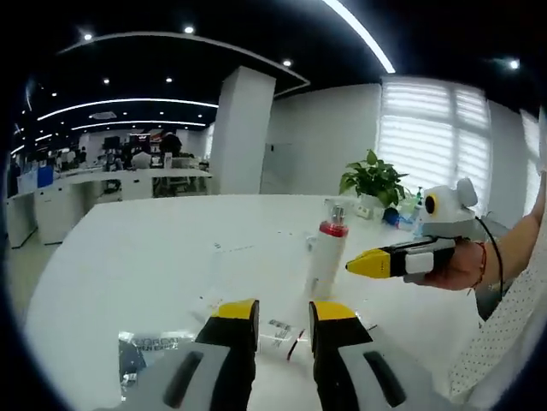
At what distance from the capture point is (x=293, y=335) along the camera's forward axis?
0.19 meters

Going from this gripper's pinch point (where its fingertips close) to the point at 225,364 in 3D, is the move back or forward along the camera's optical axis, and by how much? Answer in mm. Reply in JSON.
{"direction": "back", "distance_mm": 77}

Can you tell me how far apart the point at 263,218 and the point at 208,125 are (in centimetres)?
532.5

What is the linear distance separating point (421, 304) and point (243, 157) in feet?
8.86

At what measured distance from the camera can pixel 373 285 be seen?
32.6 centimetres

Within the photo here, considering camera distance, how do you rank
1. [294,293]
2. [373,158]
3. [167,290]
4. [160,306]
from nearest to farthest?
1. [160,306]
2. [167,290]
3. [294,293]
4. [373,158]

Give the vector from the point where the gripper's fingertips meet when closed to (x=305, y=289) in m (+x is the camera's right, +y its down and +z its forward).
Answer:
(0.043, 0.074, 0.167)

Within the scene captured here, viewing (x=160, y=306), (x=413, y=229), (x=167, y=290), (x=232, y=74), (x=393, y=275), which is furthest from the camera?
(x=232, y=74)

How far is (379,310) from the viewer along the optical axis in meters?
0.25

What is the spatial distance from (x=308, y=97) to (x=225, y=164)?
1946 millimetres

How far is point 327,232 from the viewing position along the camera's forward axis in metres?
0.25

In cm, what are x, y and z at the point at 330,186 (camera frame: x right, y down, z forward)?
(72.9, -46.4, 262.1)

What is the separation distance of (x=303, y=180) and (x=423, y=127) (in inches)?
82.10

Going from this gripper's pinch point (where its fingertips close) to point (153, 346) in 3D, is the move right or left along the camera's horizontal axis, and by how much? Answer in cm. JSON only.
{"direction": "left", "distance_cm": 14.6}

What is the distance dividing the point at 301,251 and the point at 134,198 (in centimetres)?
205.2

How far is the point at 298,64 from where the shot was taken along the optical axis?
2.02m

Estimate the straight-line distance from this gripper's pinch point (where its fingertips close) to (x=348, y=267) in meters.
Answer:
0.09

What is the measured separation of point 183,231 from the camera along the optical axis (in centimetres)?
45.3

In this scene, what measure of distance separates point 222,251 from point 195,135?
230.63 inches

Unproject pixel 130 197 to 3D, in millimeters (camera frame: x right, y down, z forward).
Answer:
(-1709, -224, 1500)

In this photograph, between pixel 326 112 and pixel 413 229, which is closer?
pixel 413 229

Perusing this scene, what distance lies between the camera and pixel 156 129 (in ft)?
13.58

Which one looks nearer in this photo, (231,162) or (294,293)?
(294,293)

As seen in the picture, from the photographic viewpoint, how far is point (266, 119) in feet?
8.49

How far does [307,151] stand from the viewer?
9.447 feet

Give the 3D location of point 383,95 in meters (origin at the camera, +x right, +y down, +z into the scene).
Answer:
(1.459, -1.746, 1.852)

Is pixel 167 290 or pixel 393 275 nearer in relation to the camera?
pixel 393 275
